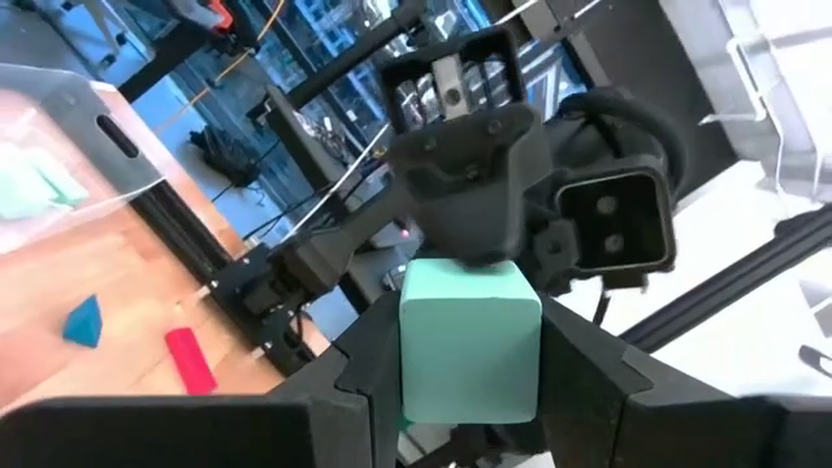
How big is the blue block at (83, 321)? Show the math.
Actual size ~ 4.1 cm
Endpoints: (79, 343), (88, 298)
Size in pixels = sqrt((88 - 79)**2 + (343 - 298)**2) = 46 px
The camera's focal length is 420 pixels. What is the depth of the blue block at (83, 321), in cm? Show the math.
Distance = focal length * actual size / size in pixels = 420 * 4.1 / 46 = 37.4 cm
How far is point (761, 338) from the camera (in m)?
2.15
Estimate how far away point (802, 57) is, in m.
2.29
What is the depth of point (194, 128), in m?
2.85
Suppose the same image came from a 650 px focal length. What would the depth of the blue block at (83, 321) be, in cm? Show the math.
Distance = focal length * actual size / size in pixels = 650 * 4.1 / 46 = 57.9 cm
